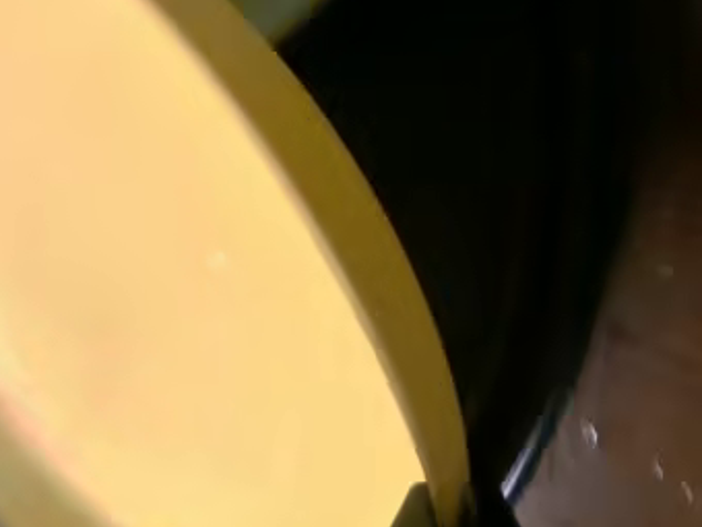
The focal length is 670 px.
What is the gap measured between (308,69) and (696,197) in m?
0.08

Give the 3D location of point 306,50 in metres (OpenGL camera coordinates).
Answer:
(-0.009, 0.045, -0.146)

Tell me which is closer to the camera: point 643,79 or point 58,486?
point 643,79

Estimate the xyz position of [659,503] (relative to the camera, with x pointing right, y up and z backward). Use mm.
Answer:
(72, -56, -146)

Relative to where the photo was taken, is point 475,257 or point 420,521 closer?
point 420,521

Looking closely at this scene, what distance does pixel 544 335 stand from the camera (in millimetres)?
145

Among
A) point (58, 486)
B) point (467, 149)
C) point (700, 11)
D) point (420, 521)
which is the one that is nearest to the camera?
point (420, 521)

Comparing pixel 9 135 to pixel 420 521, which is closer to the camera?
pixel 420 521

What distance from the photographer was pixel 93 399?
0.529 feet

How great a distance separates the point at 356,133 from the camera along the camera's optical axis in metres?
0.15

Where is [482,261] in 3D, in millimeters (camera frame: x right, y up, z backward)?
(29, 0, -146)

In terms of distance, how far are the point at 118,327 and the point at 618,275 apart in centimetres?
10.6

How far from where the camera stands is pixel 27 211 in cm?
14.9

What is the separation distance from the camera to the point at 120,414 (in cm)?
15.8

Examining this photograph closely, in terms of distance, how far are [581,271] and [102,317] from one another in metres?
0.10

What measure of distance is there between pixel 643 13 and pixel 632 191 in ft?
0.11

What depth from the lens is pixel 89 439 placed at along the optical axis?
0.550 ft

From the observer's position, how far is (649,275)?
0.435 feet

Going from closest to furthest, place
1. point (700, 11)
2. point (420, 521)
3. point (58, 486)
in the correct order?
point (420, 521) → point (700, 11) → point (58, 486)

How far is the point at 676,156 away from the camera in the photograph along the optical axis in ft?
0.41

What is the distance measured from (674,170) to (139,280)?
4.24 inches

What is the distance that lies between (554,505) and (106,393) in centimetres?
10.8

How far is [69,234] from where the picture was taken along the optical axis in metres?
0.14
